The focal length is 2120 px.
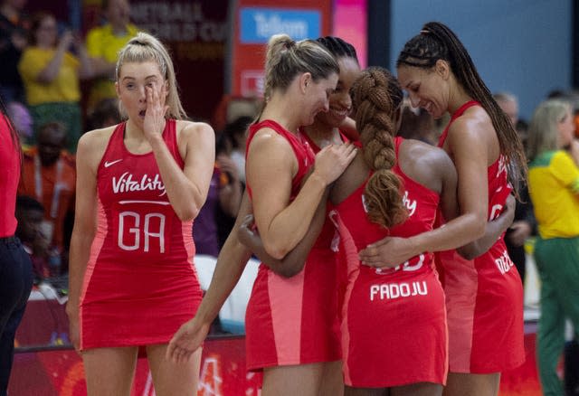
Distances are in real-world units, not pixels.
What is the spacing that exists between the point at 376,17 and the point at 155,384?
14352 mm

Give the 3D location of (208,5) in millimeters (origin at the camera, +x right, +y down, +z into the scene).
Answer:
(-925, -2197, 24203)

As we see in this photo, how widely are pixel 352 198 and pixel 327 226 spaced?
12.5 inches

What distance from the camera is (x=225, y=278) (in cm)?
717

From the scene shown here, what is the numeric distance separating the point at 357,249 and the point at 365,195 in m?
0.23

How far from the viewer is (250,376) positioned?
10.7 metres

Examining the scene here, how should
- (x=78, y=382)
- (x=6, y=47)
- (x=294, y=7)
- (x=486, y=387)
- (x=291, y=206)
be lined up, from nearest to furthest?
1. (x=291, y=206)
2. (x=486, y=387)
3. (x=78, y=382)
4. (x=6, y=47)
5. (x=294, y=7)

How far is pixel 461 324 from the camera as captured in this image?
762 cm

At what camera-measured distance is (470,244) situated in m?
7.45

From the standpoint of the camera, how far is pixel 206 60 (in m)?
24.5

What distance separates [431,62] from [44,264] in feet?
18.0

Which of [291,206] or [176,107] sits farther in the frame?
[176,107]

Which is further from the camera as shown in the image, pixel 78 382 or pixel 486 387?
pixel 78 382

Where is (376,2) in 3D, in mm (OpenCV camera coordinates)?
(905, -2030, 21953)

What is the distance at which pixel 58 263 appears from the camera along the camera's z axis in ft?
43.1

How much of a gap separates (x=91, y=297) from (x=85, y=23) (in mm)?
14477

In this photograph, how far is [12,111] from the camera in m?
16.1

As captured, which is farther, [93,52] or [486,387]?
[93,52]

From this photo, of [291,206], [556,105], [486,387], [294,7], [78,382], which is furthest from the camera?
[294,7]

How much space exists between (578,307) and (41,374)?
3.99 metres

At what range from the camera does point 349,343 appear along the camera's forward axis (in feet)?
21.8

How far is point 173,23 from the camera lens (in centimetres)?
2395

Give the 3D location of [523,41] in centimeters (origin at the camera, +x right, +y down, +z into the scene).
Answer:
(263, -176, 2381)
